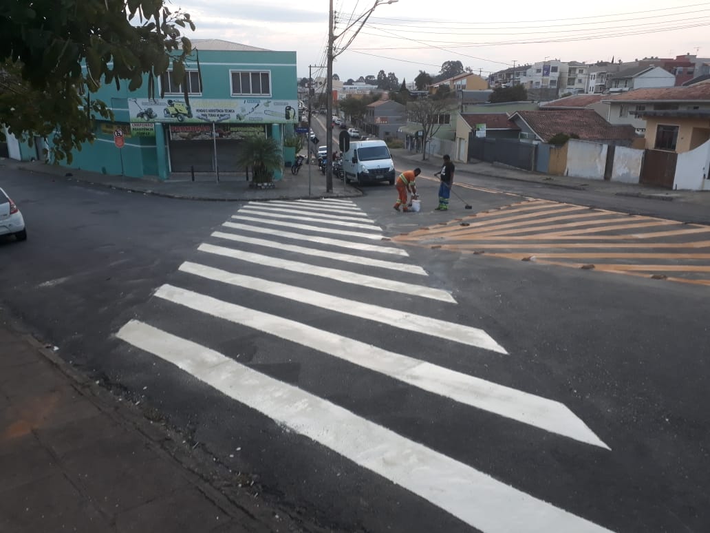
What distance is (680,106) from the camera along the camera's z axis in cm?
3250

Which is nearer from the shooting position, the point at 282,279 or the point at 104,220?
the point at 282,279

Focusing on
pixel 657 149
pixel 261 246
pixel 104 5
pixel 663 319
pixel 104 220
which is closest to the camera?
pixel 104 5

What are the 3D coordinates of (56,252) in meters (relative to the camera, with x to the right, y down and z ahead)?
(-7.15, -0.34, 14.16)

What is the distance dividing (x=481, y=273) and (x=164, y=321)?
578 cm

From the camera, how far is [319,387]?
6.69 m

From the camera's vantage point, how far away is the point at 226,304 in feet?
31.8

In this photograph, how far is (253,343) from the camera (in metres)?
7.98

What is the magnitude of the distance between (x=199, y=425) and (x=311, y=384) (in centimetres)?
134

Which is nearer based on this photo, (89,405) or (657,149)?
(89,405)

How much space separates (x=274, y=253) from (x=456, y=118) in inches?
1780

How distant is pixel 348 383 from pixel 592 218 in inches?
494

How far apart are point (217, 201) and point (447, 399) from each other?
61.6 ft

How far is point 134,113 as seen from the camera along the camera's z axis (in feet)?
93.2

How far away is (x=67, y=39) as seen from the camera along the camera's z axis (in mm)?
5195

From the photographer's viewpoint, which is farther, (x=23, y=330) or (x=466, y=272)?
(x=466, y=272)

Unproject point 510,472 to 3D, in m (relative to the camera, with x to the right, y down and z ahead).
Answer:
(1.33, 1.75, 5.05)

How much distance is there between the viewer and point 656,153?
2658 cm

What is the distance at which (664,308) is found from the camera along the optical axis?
29.3 ft

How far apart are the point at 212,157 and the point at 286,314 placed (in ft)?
77.3

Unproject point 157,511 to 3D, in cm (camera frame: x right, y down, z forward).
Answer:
(-151, 187, 452)

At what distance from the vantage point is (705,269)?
11.2 m

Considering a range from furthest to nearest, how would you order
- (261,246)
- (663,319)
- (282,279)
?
(261,246) > (282,279) > (663,319)
